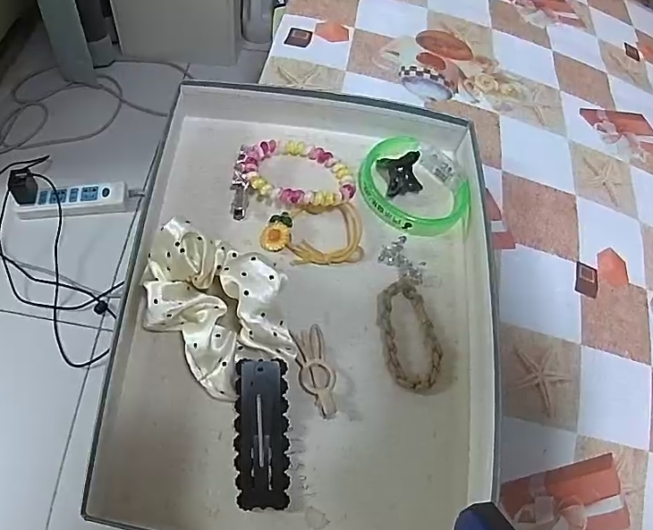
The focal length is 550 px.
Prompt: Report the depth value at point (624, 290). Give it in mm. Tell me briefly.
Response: The depth of point (624, 290) is 381 mm.

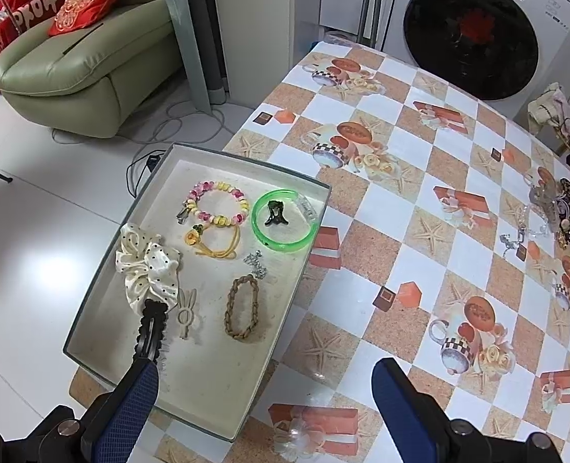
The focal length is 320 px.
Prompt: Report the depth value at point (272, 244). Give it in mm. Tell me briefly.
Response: The depth of point (272, 244) is 343 mm.

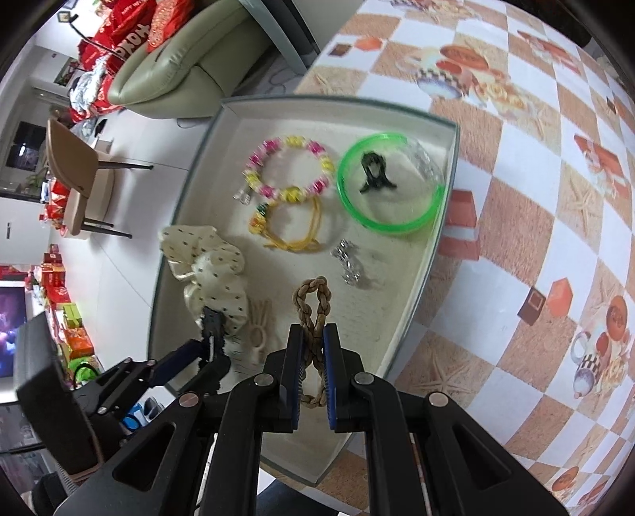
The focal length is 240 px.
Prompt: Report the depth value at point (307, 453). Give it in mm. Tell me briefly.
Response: The depth of point (307, 453) is 177 mm.

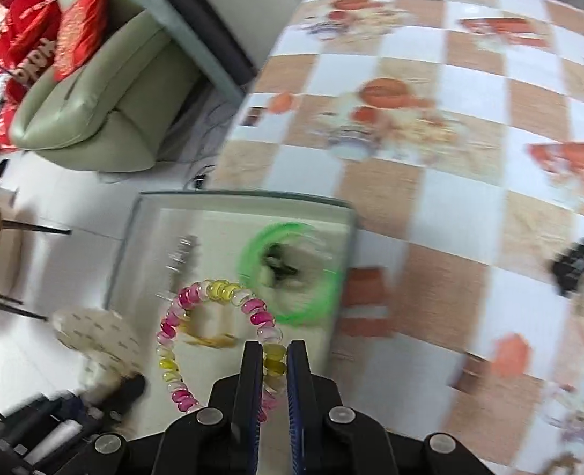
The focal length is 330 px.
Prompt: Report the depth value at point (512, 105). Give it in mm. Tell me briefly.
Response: The depth of point (512, 105) is 231 mm.

